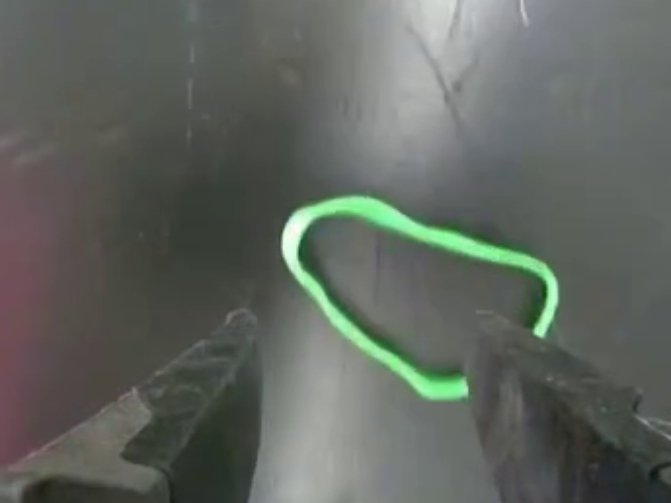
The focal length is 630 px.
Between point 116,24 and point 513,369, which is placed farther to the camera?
point 116,24

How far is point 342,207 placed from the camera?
15.0 cm

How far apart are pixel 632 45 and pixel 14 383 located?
0.564 feet

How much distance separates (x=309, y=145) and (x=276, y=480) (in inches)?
3.53

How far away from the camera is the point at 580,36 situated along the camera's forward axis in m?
0.15

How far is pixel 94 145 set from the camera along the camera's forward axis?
5.69 inches

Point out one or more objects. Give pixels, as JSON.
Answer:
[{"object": "green rubber band", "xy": [418, 293]}]

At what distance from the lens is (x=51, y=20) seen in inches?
5.37

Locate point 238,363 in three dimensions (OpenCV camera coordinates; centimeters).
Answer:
(-1.3, 1.5, 8.3)

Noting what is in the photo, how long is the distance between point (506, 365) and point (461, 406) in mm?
83

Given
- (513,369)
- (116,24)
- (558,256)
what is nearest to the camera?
(513,369)

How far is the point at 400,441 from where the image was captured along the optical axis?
6.70 inches

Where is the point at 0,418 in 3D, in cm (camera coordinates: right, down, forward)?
(-8.7, 4.3, 16.1)

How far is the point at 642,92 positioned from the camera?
15.0 centimetres

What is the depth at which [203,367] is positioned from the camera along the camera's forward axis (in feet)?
0.27

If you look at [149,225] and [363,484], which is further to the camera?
[363,484]

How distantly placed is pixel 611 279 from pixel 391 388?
0.06 metres

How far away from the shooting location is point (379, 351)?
0.530ft
